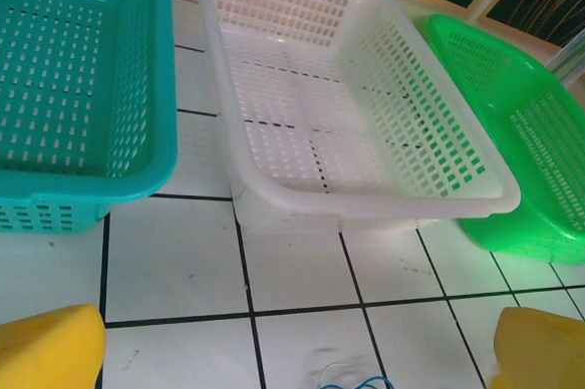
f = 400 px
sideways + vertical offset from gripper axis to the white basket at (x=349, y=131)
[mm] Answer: 62 mm right, 82 mm down.
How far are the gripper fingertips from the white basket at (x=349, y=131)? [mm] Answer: 387 mm.
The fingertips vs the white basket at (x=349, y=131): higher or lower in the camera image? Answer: Lower.
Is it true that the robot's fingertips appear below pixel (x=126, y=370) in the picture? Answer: No.
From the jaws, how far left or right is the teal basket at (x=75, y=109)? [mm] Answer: 181 mm left.
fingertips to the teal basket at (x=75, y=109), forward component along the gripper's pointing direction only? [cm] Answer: 24.6 cm.
